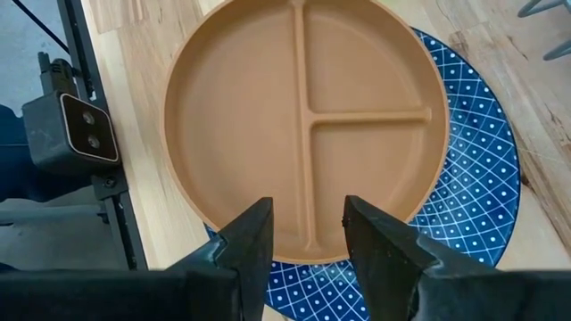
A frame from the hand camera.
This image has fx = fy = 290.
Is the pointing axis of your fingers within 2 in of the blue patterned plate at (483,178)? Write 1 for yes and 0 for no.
0
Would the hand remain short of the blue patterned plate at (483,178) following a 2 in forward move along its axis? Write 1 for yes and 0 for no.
1
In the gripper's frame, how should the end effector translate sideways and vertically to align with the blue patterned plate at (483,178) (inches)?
Aligning the claw with the blue patterned plate at (483,178) in the end effector's frame takes 4.9 in to the right and 1.0 in down.
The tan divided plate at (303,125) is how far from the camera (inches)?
The image puts the tan divided plate at (303,125) at a depth of 7.4 in.
